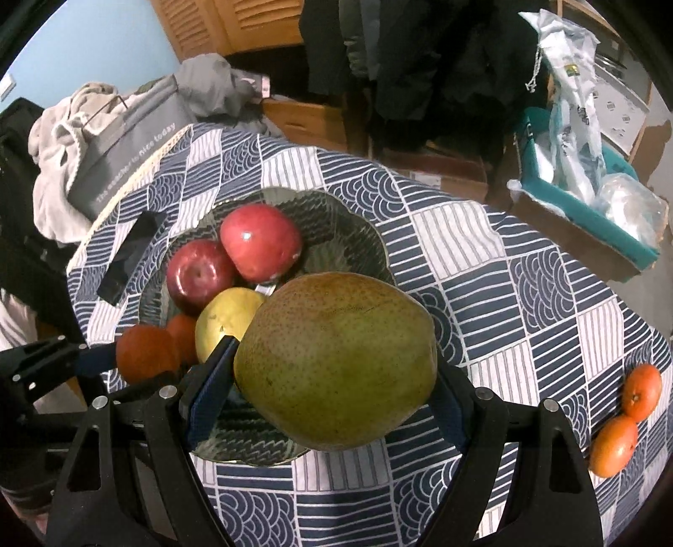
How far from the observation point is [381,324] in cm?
7.9

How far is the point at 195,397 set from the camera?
0.071m

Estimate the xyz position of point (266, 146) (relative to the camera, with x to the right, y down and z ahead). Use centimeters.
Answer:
(-8.0, -17.1, 31.9)

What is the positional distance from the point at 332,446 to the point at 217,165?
39.6cm

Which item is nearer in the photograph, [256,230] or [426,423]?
[426,423]

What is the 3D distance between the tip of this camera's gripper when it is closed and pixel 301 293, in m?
0.050

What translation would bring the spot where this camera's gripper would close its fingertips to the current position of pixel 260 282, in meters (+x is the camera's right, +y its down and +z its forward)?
(-0.060, -0.027, 0.102)

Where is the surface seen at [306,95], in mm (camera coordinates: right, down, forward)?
(-63, -570, 697)

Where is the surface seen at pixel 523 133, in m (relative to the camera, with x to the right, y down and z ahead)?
(0.361, -0.253, 0.317)

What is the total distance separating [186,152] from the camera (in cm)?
39.1

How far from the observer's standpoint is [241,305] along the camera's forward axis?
188 millimetres

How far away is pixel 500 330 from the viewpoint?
0.174 meters

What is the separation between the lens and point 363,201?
0.852ft

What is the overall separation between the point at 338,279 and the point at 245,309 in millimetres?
119

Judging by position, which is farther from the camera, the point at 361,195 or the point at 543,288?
the point at 361,195

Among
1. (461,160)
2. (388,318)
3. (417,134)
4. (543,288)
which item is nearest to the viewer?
(388,318)

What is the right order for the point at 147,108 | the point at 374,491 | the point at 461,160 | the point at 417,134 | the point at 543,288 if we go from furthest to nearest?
the point at 417,134
the point at 461,160
the point at 147,108
the point at 543,288
the point at 374,491

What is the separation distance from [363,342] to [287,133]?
2.961 ft

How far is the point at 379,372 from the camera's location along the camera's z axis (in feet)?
0.242

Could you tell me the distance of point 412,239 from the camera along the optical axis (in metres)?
0.225

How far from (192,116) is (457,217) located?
0.562m

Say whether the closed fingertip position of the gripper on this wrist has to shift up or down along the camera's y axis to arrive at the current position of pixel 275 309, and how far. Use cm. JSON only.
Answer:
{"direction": "up", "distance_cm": 2.3}

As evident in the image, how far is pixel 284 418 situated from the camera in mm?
79

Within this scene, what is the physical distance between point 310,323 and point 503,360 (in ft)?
0.588

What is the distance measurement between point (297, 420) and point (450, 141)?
761 mm

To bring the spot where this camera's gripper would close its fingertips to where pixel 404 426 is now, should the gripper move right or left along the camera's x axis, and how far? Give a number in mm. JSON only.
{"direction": "right", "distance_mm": 53}

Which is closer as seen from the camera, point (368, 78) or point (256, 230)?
point (256, 230)
